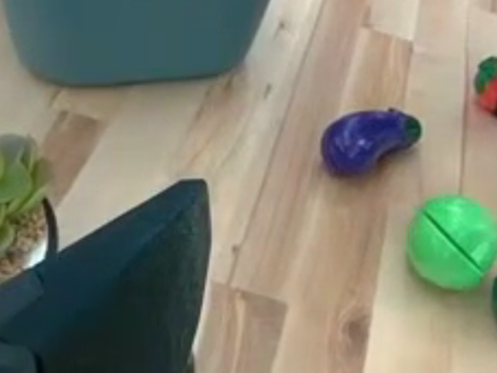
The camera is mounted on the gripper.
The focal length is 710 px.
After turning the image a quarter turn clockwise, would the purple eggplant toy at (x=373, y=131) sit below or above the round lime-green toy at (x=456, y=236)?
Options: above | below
above
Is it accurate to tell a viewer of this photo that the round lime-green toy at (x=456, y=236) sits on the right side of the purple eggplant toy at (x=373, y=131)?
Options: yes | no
yes
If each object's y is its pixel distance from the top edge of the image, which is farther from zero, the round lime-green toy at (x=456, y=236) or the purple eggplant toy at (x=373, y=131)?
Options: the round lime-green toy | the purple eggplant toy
the round lime-green toy
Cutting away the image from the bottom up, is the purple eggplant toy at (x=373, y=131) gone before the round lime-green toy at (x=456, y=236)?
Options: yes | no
no
